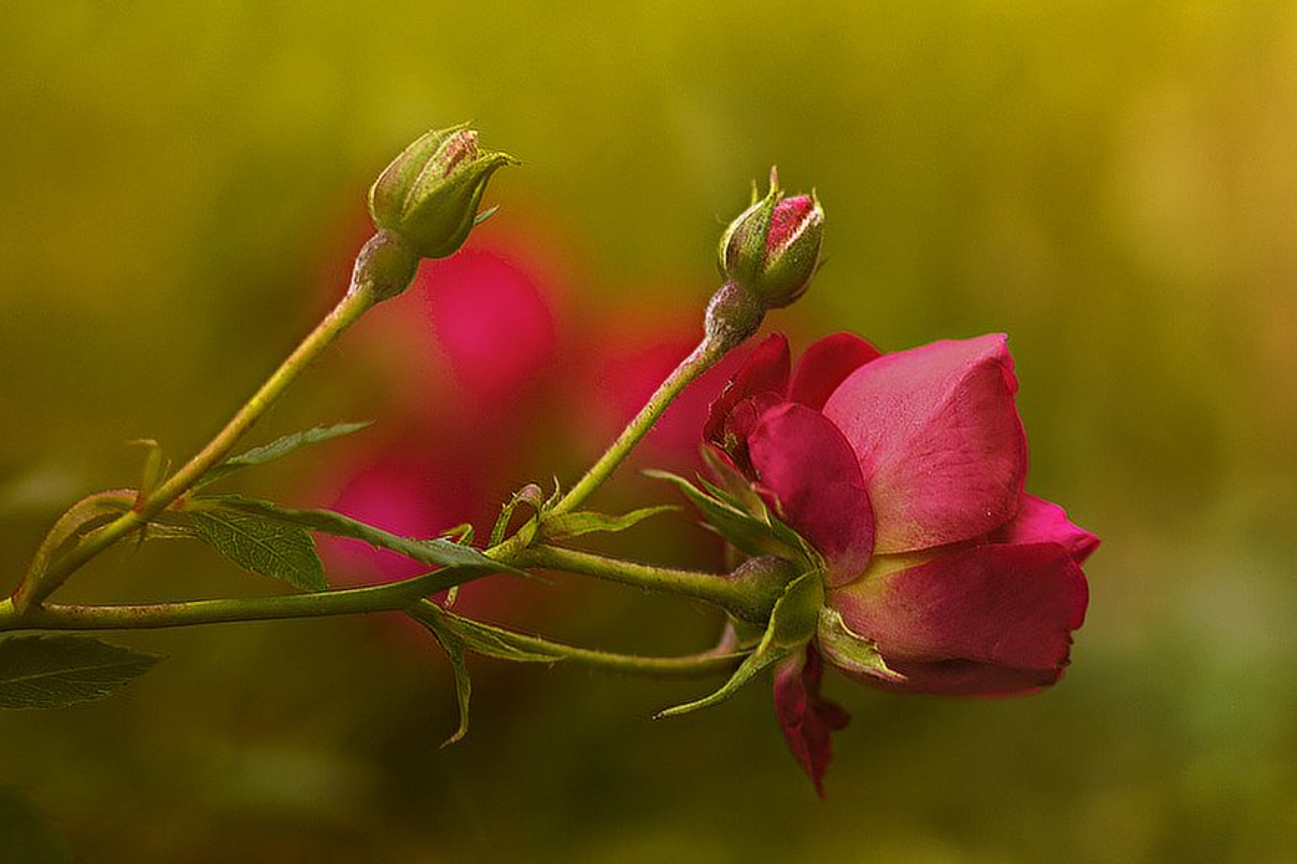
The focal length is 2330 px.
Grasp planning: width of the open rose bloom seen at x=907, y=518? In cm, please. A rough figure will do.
4 cm.

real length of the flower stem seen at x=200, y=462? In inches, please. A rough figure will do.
2 in.

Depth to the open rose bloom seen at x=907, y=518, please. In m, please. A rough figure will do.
0.26 m.

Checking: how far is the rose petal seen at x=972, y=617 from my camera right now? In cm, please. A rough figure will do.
25 cm.

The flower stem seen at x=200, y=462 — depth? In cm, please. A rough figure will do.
24 cm.

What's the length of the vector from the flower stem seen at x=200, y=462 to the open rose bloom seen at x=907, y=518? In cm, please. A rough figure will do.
8 cm.

